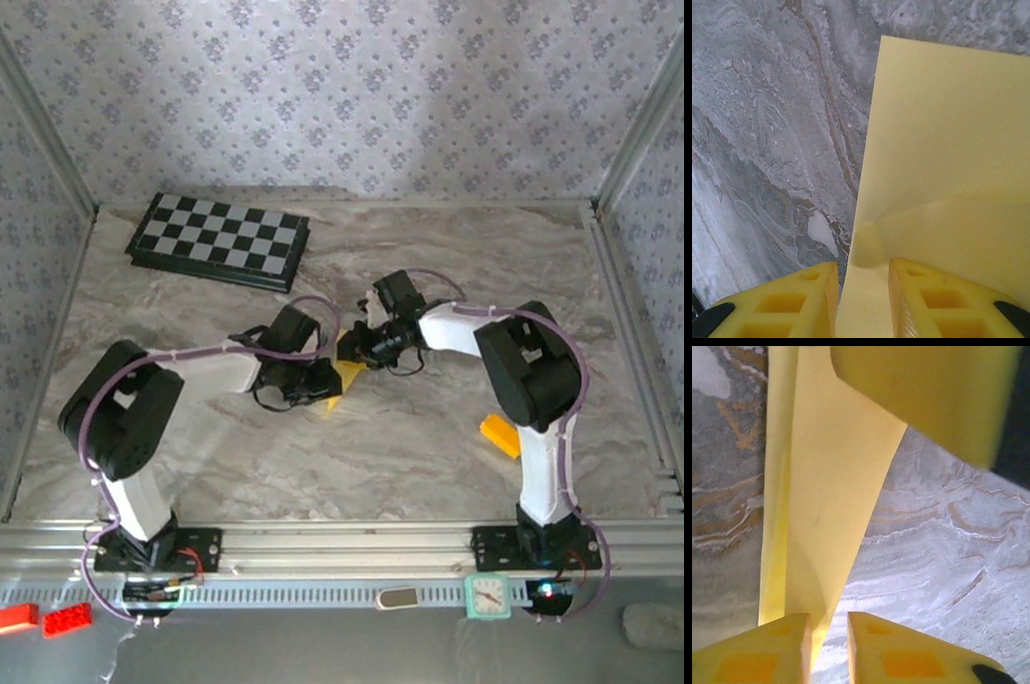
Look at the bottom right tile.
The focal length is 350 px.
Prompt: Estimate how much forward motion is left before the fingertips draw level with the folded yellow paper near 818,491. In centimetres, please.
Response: About 1.5 centimetres

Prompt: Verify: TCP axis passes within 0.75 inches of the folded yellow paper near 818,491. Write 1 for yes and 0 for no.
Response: 0

